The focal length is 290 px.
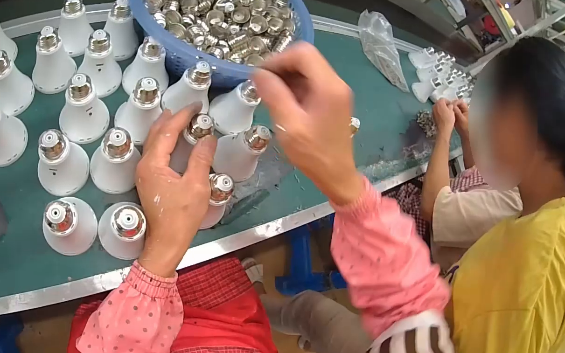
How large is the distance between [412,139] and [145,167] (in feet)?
2.10

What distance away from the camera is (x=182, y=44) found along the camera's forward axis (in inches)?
11.21

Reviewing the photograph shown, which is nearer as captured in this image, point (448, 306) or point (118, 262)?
point (118, 262)

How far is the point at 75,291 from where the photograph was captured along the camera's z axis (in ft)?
0.76

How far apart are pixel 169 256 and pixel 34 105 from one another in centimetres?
27.1

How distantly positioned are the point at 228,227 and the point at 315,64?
0.742ft

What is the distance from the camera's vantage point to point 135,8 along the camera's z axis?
10.53 inches

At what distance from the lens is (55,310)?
0.65 meters

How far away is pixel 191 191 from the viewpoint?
248 millimetres

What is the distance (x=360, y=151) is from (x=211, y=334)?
407 mm

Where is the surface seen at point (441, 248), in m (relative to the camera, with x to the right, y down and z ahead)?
(0.377, 0.160, 0.576)

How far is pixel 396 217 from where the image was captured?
0.28 m

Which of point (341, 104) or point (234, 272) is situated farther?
point (234, 272)

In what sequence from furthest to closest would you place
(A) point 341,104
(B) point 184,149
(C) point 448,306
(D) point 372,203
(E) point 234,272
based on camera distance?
(E) point 234,272 > (C) point 448,306 > (B) point 184,149 > (D) point 372,203 > (A) point 341,104

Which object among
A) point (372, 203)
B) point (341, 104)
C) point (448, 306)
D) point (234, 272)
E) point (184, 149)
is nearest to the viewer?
point (341, 104)

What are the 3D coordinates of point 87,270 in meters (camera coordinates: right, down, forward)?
(-0.209, 0.104, 0.247)

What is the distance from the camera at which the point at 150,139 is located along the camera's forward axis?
0.882ft

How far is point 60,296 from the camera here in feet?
0.72

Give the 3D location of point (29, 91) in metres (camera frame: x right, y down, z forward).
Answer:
(-0.316, -0.115, 0.245)

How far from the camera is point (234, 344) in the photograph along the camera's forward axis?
1.247ft

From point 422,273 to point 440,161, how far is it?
1.337ft

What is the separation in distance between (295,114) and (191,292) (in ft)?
1.14
